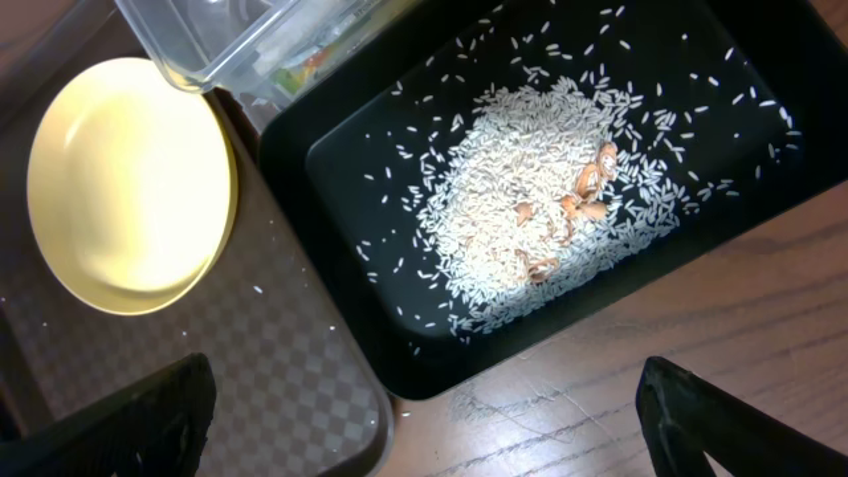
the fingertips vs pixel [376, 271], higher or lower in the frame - Lower.
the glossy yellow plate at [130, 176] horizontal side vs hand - Left.
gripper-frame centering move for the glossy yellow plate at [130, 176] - Left 22 centimeters, then down 2 centimeters.
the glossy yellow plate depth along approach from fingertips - 24 centimeters.
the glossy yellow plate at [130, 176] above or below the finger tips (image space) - Above.
